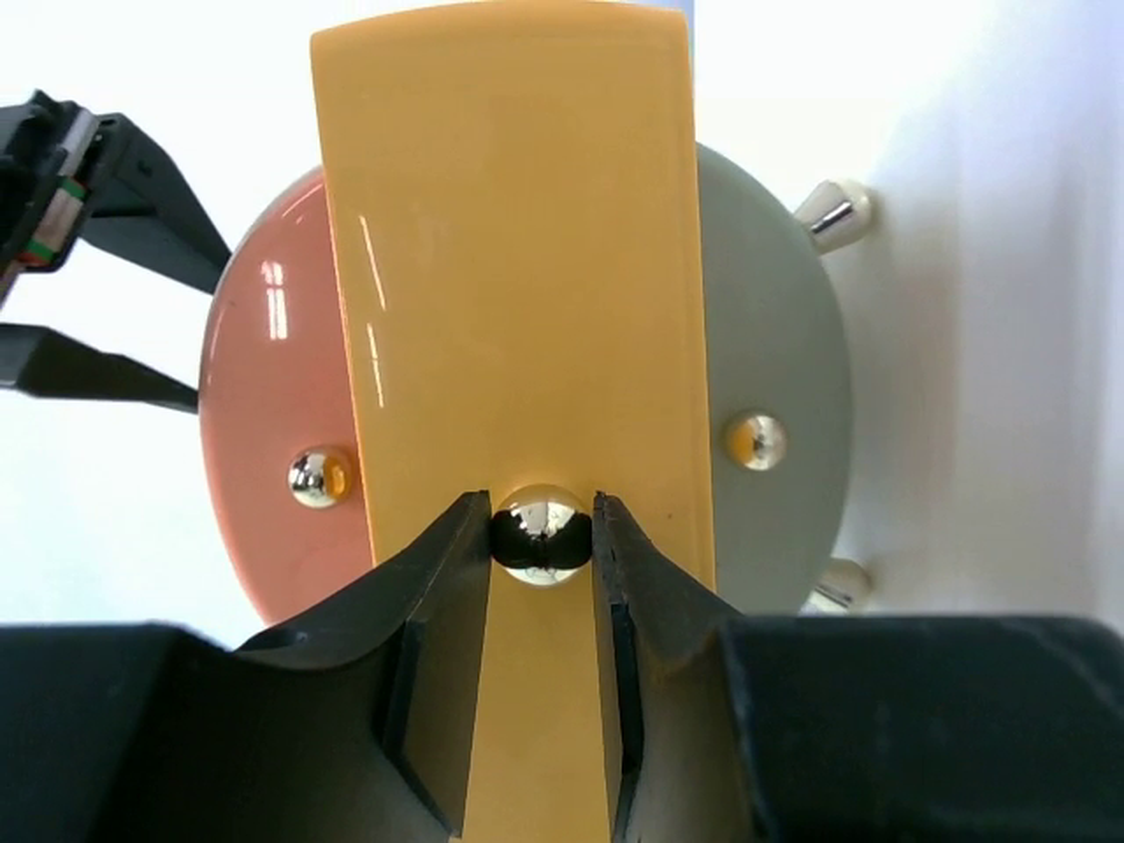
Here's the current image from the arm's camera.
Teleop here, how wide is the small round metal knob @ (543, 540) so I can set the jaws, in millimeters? Somewhere near 20 millimeters.
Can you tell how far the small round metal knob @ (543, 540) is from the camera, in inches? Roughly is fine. 5 inches or so.
